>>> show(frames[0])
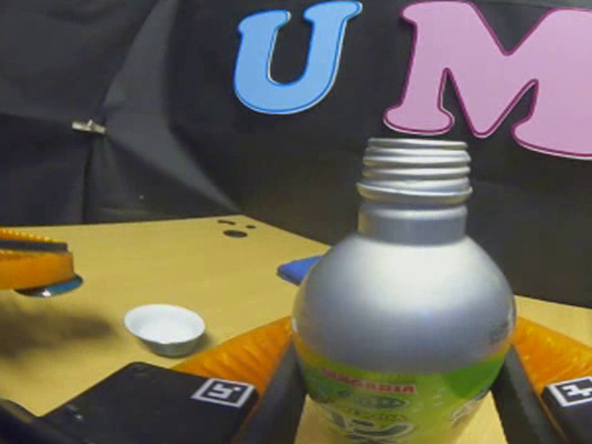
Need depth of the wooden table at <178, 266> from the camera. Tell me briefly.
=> Maybe 598 millimeters.
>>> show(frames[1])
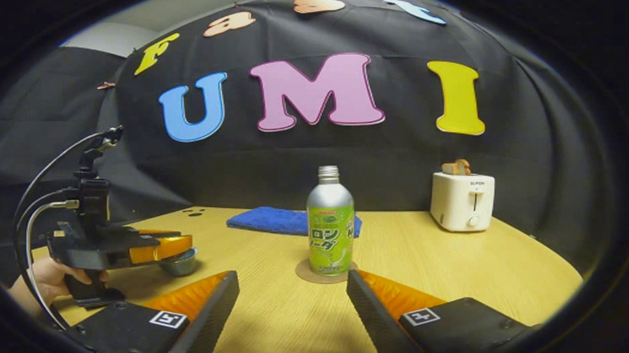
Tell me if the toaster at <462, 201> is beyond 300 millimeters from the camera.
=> Yes.
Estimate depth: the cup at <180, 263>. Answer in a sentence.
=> It's about 257 millimeters away.
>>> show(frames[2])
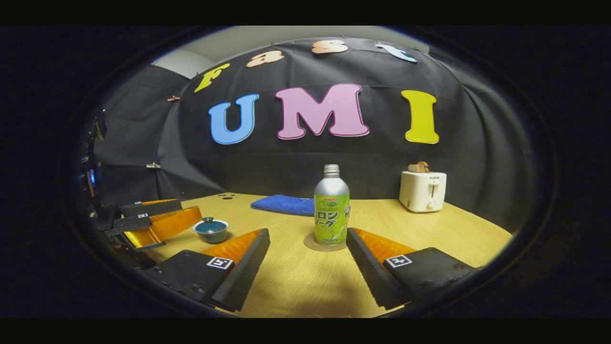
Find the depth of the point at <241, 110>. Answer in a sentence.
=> I'd estimate 593 millimeters.
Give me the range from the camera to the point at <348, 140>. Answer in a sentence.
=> I'd estimate 560 millimeters.
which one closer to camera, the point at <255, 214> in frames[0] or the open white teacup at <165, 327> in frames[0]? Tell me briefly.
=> Should be the open white teacup at <165, 327> in frames[0].
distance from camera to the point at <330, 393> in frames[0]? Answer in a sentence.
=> It's roughly 93 millimeters from the lens.
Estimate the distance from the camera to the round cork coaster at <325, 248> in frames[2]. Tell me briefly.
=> 273 millimeters, roughly.
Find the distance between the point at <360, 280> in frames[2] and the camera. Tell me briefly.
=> About 165 millimeters.
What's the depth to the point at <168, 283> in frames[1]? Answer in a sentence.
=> The depth is 241 millimeters.
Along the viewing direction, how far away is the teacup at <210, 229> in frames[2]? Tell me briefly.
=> Roughly 255 millimeters.
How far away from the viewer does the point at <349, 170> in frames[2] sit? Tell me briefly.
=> About 599 millimeters.
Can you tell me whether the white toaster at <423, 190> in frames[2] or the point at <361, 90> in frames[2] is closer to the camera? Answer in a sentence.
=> That would be the white toaster at <423, 190> in frames[2].
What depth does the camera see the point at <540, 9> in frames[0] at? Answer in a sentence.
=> The depth is 330 millimeters.
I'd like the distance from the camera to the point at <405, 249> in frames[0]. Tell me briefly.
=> Close to 83 millimeters.
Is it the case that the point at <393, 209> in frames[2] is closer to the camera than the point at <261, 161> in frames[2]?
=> Yes.
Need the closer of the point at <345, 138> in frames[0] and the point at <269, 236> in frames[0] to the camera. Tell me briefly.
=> The point at <345, 138> in frames[0].
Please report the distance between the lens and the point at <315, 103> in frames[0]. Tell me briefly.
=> Looks like 628 millimeters.
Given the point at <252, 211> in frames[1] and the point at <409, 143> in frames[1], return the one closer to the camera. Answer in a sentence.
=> The point at <409, 143> in frames[1] is nearer the lens.
